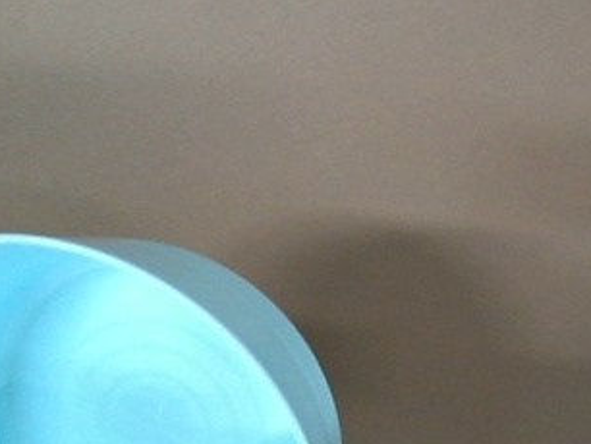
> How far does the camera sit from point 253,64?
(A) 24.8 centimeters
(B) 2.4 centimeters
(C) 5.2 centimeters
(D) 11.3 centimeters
A
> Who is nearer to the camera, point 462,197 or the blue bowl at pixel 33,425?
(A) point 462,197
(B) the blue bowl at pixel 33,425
B
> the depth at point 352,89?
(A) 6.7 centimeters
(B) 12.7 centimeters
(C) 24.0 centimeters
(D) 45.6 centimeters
C
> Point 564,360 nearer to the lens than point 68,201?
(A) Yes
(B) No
A
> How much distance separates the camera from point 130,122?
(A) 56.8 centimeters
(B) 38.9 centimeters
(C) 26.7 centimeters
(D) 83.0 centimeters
C
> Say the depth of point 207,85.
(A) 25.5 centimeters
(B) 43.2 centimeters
A
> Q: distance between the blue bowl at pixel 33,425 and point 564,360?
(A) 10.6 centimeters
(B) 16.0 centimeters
B
